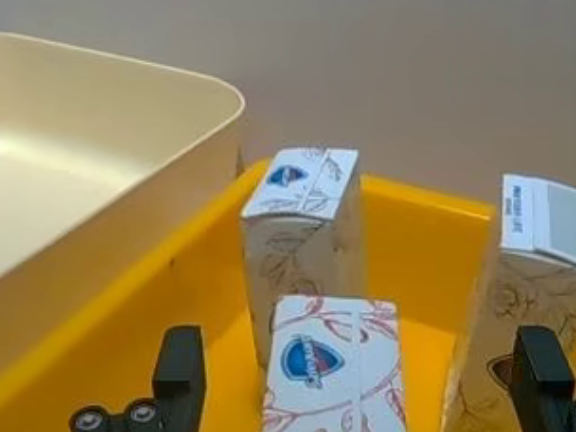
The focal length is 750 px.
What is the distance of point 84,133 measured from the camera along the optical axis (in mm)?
509

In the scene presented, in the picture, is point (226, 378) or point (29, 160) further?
point (29, 160)

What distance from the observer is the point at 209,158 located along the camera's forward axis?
0.39 meters

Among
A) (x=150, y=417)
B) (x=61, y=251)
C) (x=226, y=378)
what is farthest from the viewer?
(x=226, y=378)

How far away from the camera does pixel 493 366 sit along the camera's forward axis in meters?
0.27

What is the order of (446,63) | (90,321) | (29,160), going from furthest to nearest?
(29,160)
(446,63)
(90,321)

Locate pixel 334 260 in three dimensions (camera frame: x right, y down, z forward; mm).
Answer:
(17, 16, 263)

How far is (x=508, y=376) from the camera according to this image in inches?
10.71

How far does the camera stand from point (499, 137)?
15.53 inches

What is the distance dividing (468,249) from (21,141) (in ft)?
1.09

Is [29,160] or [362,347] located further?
[29,160]

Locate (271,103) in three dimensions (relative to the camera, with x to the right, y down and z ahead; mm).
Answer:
(-9, -68, 450)

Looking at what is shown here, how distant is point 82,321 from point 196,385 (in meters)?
0.11

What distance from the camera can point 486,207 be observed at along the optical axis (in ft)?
1.14

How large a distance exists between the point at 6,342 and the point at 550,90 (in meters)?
0.28

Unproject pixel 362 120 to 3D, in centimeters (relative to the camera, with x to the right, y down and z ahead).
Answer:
(4.3, -5.5, 42.7)

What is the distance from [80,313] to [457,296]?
0.18 m

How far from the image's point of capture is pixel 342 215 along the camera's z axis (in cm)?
27.1

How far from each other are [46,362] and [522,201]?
17.6 cm

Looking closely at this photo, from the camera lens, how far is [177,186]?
36.2 centimetres

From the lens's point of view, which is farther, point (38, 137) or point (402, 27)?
point (38, 137)

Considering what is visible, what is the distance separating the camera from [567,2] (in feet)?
1.15

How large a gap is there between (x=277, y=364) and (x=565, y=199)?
0.15m
